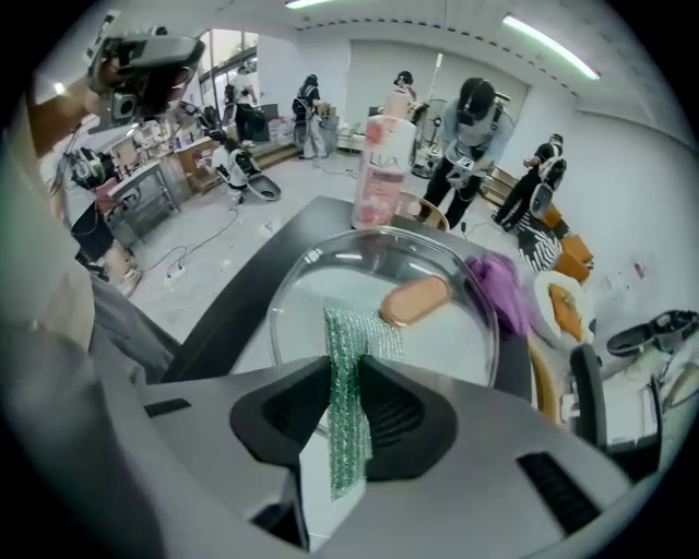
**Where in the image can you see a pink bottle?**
(382, 169)

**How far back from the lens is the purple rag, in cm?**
About 18.8 cm

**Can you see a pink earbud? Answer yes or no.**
No

